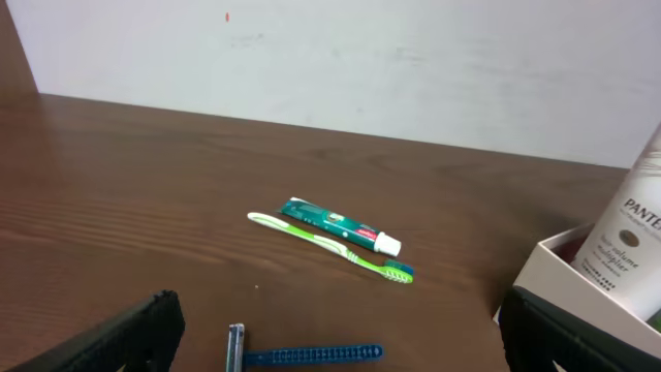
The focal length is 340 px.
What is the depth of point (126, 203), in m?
0.376
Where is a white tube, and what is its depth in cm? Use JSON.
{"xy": [616, 261], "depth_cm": 21.3}
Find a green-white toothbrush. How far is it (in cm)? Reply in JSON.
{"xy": [396, 272], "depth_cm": 32.4}
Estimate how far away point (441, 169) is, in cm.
53.4
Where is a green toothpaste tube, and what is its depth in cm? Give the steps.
Location: (347, 228)
Edge pixels: (285, 203), (399, 250)
Apparent span = √((399 - 285)² + (250 - 203)²) = 123 px
Actual span ≈ 14.0 cm
Distance from the camera = focal length × actual span / apparent span = 340 × 14.0 / 123 = 38.7 cm
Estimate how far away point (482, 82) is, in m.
0.555
